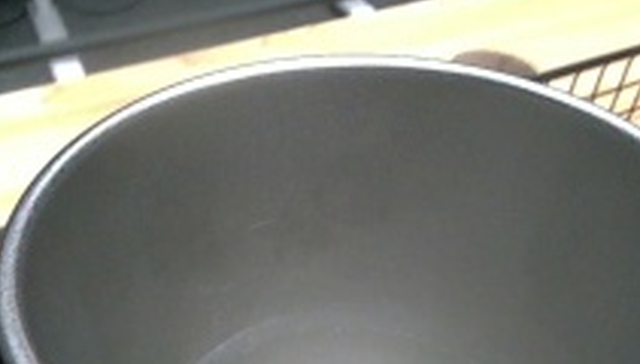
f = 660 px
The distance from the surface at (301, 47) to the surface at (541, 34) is 6 in.
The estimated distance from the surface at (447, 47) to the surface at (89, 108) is 8 in.
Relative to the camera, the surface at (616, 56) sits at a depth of 9 in.
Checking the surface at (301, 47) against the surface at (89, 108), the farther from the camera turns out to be the surface at (301, 47).
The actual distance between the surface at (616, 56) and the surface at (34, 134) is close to 9 in.
